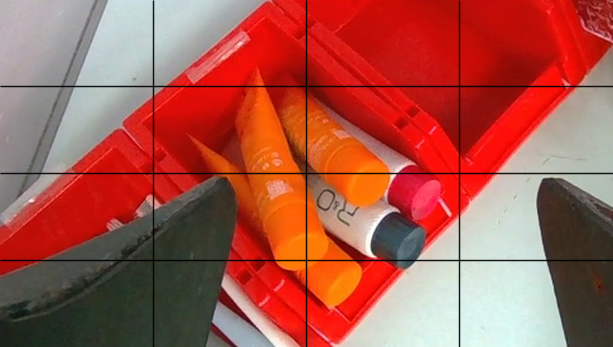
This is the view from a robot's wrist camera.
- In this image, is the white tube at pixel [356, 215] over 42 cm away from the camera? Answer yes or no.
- No
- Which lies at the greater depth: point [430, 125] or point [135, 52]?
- Point [135, 52] lies farther out.
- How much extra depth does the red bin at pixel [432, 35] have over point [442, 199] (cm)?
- The red bin at pixel [432, 35] is 8.4 cm farther back.
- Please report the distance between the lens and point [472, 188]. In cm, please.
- About 32.7 cm from the camera.
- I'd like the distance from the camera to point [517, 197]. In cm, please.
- Depth: 36.5 cm.
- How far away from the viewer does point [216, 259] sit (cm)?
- It's about 14.2 cm away.
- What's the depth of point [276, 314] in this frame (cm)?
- It's roughly 30.7 cm from the lens.
